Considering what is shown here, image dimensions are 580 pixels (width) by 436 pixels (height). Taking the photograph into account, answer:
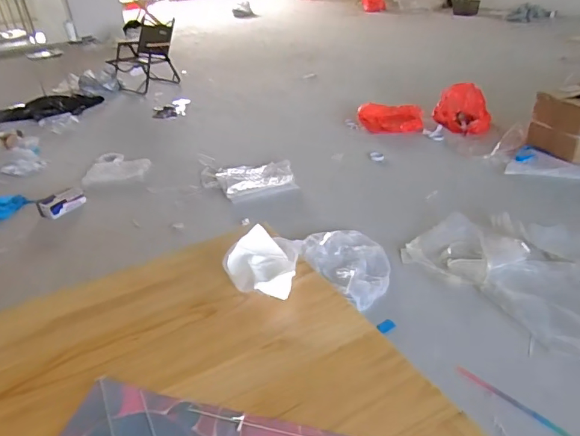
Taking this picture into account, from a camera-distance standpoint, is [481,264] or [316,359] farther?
[481,264]

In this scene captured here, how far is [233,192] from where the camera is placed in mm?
2200

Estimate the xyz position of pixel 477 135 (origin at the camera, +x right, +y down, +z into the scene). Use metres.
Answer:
(0.983, -0.434, 2.422)

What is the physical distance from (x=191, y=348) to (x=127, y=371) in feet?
0.362

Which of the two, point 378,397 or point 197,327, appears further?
point 197,327

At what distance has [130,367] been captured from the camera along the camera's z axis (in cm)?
79.6

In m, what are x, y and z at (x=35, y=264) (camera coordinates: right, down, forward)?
(-1.072, 0.194, 1.943)

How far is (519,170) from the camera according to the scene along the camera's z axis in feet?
6.807

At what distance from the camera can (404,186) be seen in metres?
2.216

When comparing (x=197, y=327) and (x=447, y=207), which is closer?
(x=197, y=327)

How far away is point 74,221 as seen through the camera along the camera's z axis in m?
2.159

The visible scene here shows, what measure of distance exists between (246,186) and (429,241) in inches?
35.86

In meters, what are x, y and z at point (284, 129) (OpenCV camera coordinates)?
(-0.031, -0.536, 2.806)

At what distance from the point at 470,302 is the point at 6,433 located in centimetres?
132.8

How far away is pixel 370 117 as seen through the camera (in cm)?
262.2

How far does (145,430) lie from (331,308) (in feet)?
1.241

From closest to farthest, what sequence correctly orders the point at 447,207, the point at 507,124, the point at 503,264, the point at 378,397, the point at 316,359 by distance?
1. the point at 378,397
2. the point at 316,359
3. the point at 503,264
4. the point at 447,207
5. the point at 507,124

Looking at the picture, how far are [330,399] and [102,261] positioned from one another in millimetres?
1497

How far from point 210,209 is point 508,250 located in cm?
124.4

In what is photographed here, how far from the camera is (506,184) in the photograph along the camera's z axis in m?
2.012

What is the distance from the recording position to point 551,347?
1357 mm

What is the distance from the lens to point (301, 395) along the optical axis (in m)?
0.727

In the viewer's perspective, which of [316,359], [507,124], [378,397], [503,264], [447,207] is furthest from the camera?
[507,124]
